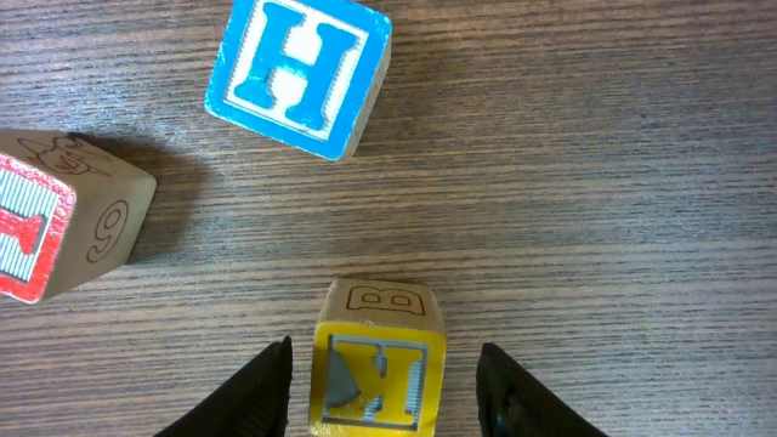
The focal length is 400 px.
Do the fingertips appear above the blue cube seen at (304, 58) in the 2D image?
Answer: No
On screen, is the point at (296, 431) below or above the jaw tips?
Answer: Below
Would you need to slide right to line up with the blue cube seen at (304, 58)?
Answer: No
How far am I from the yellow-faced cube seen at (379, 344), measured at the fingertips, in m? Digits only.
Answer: 0.009
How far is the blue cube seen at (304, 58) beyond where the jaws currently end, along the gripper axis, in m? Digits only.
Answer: 0.015
